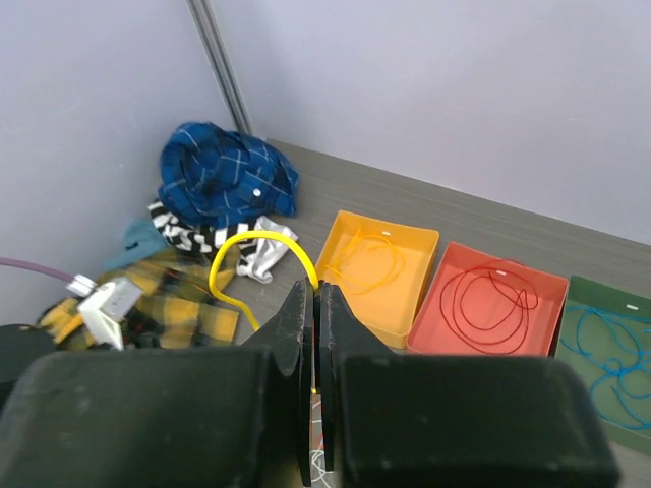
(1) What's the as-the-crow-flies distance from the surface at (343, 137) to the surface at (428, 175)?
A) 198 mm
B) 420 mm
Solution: A
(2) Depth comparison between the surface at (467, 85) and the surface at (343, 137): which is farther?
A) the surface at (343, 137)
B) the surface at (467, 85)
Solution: A
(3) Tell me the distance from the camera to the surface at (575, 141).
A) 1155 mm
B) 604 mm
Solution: B
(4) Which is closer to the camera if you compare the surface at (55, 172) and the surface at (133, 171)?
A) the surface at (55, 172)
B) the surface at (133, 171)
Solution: A
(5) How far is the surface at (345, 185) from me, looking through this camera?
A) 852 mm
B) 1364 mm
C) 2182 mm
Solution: A
